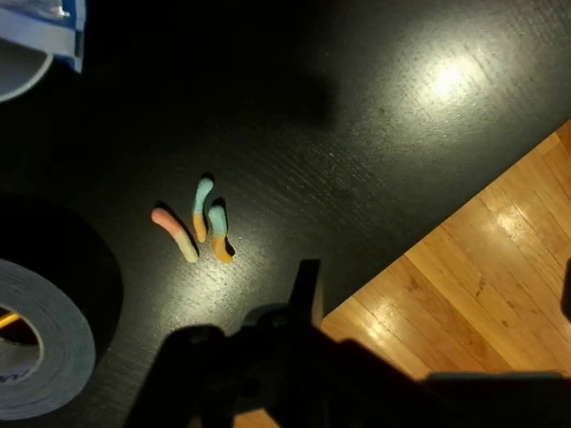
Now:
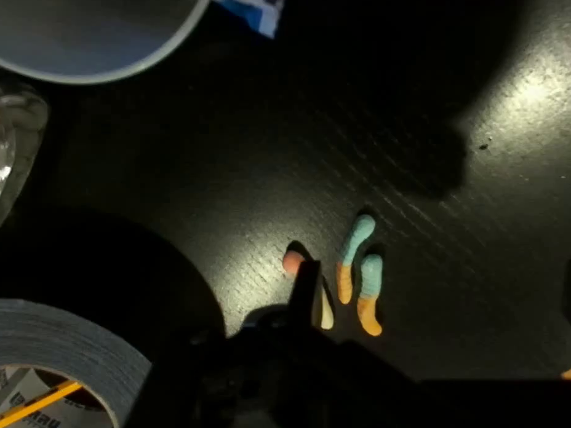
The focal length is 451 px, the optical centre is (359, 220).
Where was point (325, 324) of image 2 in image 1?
[190, 259]
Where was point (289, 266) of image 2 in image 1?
[156, 218]
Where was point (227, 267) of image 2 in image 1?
[115, 224]
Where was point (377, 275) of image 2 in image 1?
[222, 220]
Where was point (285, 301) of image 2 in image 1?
[161, 246]
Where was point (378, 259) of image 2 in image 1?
[220, 209]
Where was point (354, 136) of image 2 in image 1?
[188, 125]
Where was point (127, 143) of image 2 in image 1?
[28, 141]
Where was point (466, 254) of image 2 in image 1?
[282, 199]
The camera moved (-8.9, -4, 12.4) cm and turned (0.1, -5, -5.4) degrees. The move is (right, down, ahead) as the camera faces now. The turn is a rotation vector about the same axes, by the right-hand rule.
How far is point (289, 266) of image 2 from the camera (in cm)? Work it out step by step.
Match in image 1: (156, 218)
Lens distortion: small
Corrected for the turn = (156, 218) rotated by (-0.1, 5, 5.4) degrees = (203, 202)
Shift in x = 203 - 289 = -86 px
Pixels from centre = 203 - 359 = -156 px
Depth = (focal length × move right - pixels from centre × move ahead) / shift = (451 × (-8.9) - (-156) × 12.4) / (-86) = (-4013.9 - (-1934.4)) / (-86) = -2079.5 / (-86) = 24.2 cm
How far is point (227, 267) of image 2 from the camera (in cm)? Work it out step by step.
Match in image 1: (115, 224)
Lens distortion: small
Corrected for the turn = (115, 224) rotated by (-0.1, 5, 5.4) degrees = (164, 204)
Shift in x = 164 - 227 = -63 px
Pixels from centre = 164 - 359 = -195 px
Depth = (focal length × move right - pixels from centre × move ahead) / shift = (451 × (-8.9) - (-195) × 12.4) / (-63) = (-4013.9 - (-2418)) / (-63) = -1595.9 / (-63) = 25.3 cm
